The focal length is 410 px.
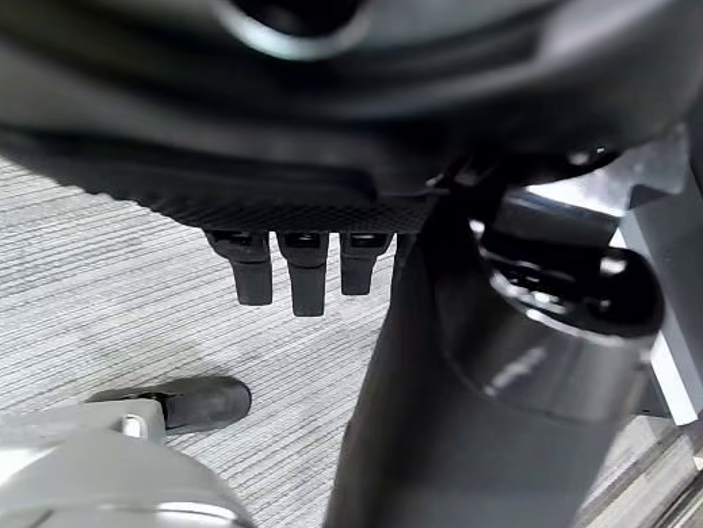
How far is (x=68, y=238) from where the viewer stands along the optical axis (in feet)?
1.80

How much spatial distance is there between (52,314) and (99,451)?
0.49 meters

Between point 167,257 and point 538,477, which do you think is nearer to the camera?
point 538,477

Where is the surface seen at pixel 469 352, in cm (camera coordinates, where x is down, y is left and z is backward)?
(1.4, -1.9, -6.4)

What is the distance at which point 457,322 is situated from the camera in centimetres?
6.4

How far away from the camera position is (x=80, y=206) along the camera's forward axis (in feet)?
1.82

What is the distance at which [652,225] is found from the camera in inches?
27.56

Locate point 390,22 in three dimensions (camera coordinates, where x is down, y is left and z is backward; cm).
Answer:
(-2.9, -0.5, -5.0)

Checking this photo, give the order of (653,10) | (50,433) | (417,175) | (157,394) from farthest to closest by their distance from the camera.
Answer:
1. (157,394)
2. (50,433)
3. (417,175)
4. (653,10)

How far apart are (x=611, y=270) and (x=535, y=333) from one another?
0.064 feet

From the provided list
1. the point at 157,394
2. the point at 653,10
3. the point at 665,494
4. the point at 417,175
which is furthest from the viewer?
the point at 665,494

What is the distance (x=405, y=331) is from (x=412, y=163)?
0.092 feet

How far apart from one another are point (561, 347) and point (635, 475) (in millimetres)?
1119

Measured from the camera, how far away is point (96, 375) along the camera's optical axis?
54.8 centimetres

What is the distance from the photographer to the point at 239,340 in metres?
0.61

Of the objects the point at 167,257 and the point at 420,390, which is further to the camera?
the point at 167,257

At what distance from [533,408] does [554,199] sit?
3.4 cm

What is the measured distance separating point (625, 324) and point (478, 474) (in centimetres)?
3.7

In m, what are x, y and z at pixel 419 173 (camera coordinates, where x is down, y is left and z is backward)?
(-0.015, -0.011, -0.067)

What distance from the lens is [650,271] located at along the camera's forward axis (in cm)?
6.8

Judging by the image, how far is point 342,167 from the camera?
6.6 cm

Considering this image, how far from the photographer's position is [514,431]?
0.07 meters

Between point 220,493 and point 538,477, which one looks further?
point 220,493
